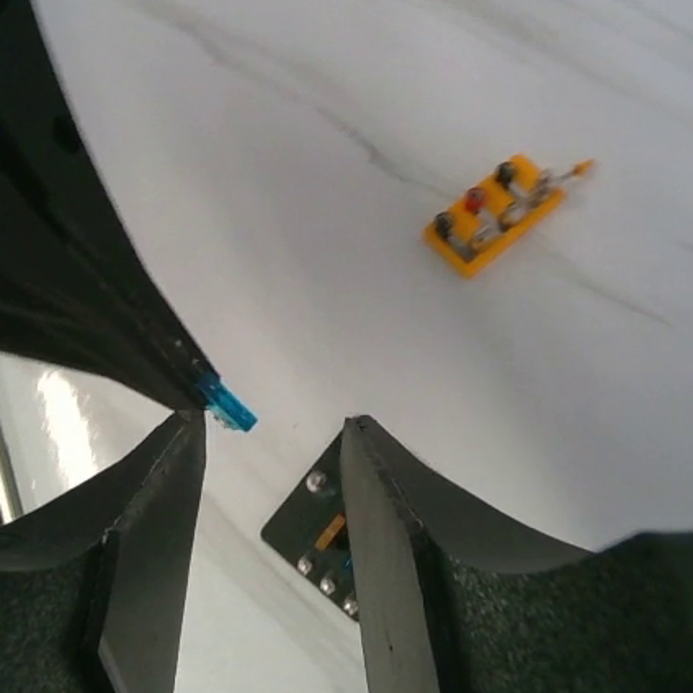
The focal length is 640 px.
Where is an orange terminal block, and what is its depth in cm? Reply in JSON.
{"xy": [520, 193], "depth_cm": 37.1}
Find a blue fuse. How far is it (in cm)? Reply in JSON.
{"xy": [226, 409], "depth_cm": 17.8}
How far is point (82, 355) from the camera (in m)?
0.18
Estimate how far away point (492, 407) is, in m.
0.35
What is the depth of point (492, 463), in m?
0.34
